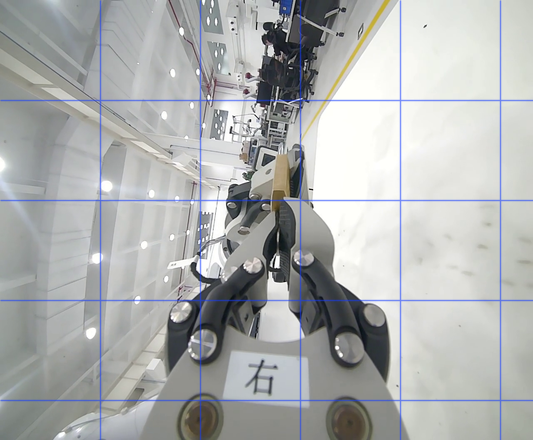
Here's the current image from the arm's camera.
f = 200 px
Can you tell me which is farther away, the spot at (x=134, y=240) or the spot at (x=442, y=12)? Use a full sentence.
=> From the camera's viewpoint, the farther of the spot at (x=134, y=240) and the spot at (x=442, y=12) is the spot at (x=134, y=240).
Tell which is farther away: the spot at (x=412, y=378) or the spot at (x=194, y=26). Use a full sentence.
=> Of the spot at (x=412, y=378) and the spot at (x=194, y=26), the one with the larger depth is the spot at (x=194, y=26).
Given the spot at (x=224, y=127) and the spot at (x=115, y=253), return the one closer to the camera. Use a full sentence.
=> In the depth comparison of the spot at (x=224, y=127) and the spot at (x=115, y=253), the closer one is the spot at (x=115, y=253).
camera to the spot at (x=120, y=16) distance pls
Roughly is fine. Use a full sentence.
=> The camera's distance to the spot at (x=120, y=16) comes out to 2.9 m.
